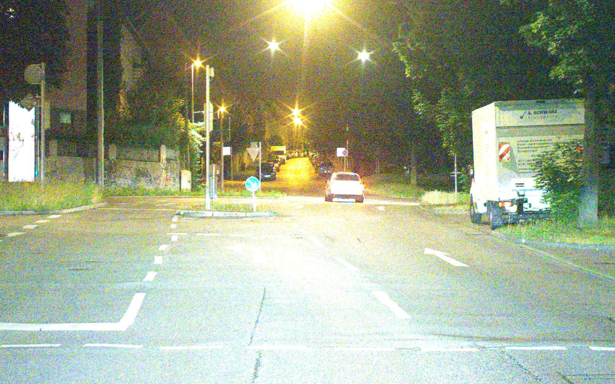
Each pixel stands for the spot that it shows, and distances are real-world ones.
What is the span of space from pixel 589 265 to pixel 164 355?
12055 millimetres

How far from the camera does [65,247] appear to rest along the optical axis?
2412 cm

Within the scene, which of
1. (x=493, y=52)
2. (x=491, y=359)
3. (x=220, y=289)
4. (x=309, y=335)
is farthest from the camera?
(x=493, y=52)

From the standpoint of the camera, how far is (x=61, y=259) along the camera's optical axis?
70.4 ft

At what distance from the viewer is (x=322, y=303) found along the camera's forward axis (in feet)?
51.0

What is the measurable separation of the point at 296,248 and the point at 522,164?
8.38 metres

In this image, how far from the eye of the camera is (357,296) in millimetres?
16305

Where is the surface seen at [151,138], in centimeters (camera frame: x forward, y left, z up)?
(7204, 820, 280)

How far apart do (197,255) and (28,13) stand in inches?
1178

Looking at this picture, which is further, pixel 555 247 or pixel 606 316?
pixel 555 247

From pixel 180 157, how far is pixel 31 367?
64127mm

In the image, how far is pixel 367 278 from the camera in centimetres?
1878

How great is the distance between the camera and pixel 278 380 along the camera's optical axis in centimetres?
984

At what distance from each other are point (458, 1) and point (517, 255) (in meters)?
20.0

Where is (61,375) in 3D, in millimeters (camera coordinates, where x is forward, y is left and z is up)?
(9885, 1770, -1315)

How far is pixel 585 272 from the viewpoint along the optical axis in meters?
20.4

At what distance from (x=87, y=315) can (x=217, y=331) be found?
1.80m

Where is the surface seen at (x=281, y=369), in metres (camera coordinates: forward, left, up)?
(10.38, 0.20, -1.33)

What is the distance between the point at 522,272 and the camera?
20551 mm

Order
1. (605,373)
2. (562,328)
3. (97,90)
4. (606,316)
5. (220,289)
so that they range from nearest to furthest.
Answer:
(605,373)
(562,328)
(606,316)
(220,289)
(97,90)

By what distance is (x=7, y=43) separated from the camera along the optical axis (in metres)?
48.6

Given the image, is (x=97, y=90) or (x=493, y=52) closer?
(x=493, y=52)
